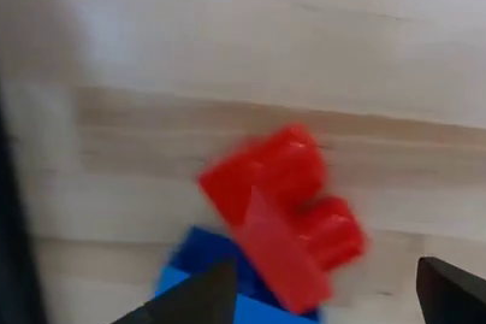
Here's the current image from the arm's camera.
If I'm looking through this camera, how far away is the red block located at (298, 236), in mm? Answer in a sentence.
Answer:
The distance between the lens and the red block located at (298, 236) is 134 millimetres.
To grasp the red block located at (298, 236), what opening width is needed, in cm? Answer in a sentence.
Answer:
To fit around the red block located at (298, 236), the fingers should spread 5 centimetres.
